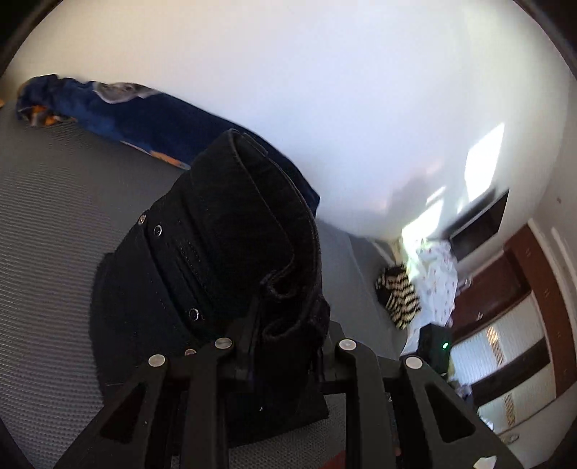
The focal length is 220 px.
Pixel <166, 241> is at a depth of 136 millimeters.
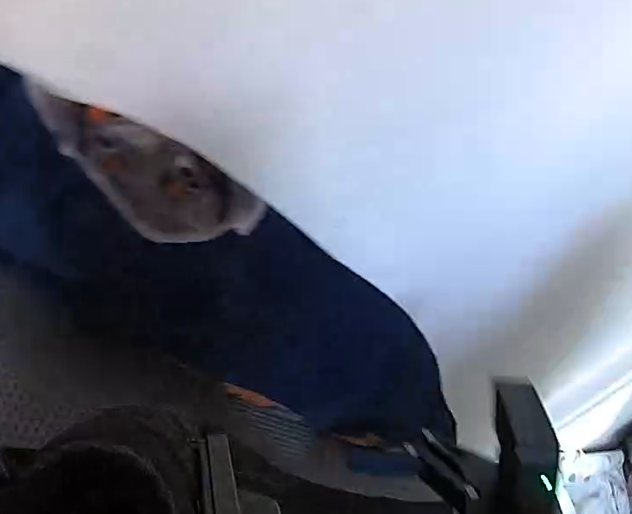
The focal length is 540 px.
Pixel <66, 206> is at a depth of 209 millimeters.
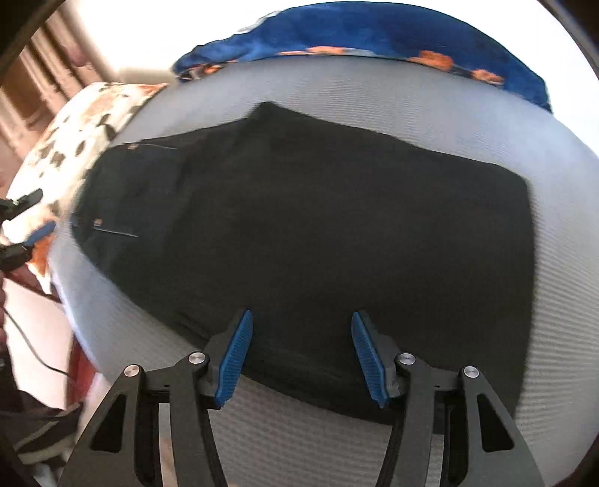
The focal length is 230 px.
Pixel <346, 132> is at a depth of 193 millimeters.
